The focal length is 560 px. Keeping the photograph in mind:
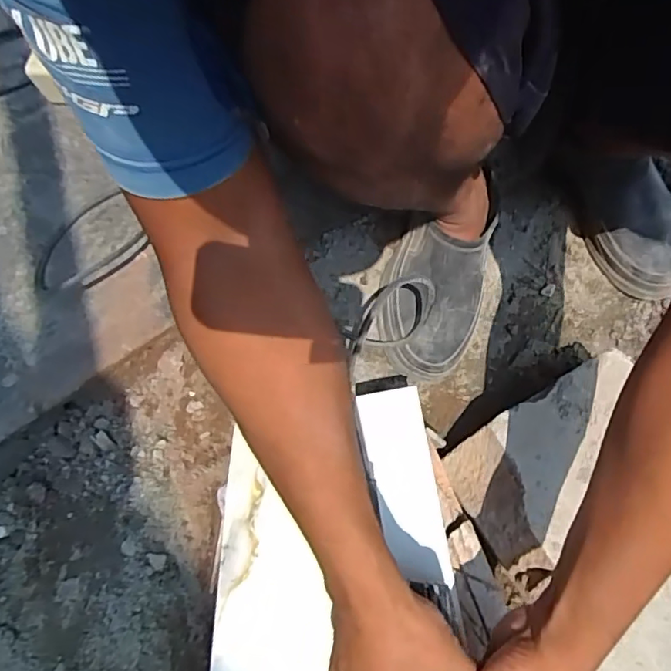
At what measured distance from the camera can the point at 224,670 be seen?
44.6 centimetres

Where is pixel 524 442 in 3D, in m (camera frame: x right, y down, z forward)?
(0.168, 0.095, 0.474)

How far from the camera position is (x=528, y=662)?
0.314m

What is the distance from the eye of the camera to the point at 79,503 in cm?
60.0

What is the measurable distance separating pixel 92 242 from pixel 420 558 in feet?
1.654

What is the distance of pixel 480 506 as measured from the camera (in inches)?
19.67

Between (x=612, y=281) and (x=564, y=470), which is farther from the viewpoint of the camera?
(x=612, y=281)

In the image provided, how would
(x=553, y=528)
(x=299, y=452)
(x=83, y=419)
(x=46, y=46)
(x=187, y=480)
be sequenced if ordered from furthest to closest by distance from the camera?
(x=83, y=419) > (x=187, y=480) > (x=553, y=528) > (x=299, y=452) > (x=46, y=46)

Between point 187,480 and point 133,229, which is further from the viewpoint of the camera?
point 133,229

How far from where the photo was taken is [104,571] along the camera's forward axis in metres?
0.541

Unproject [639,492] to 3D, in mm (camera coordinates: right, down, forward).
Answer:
(161, 83, 276)

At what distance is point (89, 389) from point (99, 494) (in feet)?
0.356

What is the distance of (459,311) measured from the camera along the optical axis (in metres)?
0.572

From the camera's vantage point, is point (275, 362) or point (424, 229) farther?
point (424, 229)

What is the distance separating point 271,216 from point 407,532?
0.280 meters

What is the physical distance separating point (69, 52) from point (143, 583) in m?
0.456

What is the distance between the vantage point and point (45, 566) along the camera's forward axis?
0.568 metres

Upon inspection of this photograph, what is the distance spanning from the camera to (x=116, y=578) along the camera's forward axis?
53.9cm

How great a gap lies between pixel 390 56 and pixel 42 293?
561 millimetres

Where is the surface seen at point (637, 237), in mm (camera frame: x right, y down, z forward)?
(321, -103, 562)

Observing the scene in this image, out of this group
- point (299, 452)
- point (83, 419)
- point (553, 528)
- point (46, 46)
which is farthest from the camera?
point (83, 419)

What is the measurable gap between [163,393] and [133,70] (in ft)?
1.362

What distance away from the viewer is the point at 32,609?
54.0 cm
